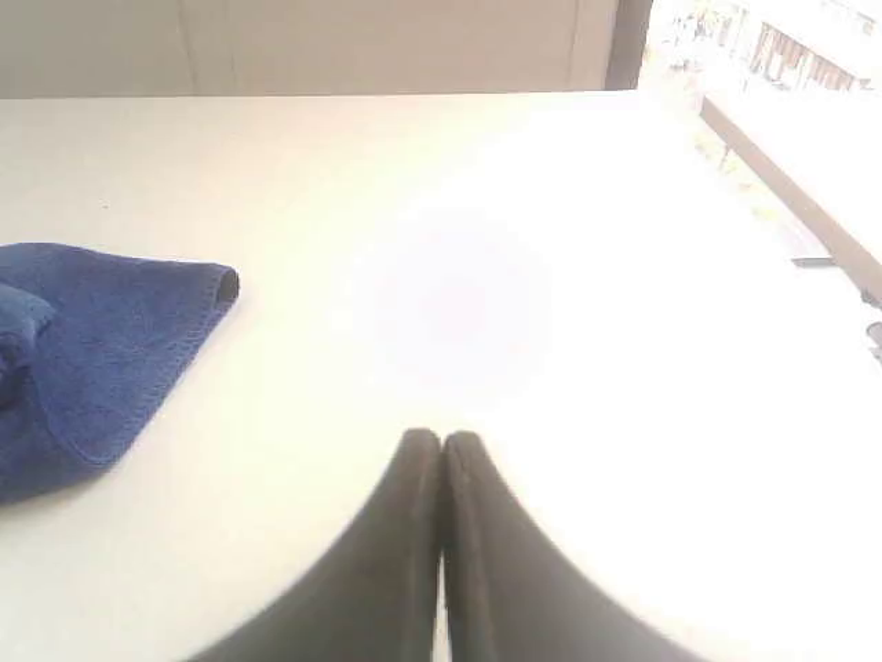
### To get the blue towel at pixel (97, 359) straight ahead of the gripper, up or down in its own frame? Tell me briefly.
You'd move down.

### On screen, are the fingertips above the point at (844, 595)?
Yes.

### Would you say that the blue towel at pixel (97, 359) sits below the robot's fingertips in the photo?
No.

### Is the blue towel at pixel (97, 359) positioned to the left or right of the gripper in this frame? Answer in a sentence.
Compared with the jaws, the blue towel at pixel (97, 359) is off to the left.

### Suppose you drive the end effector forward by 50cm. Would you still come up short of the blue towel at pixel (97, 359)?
No

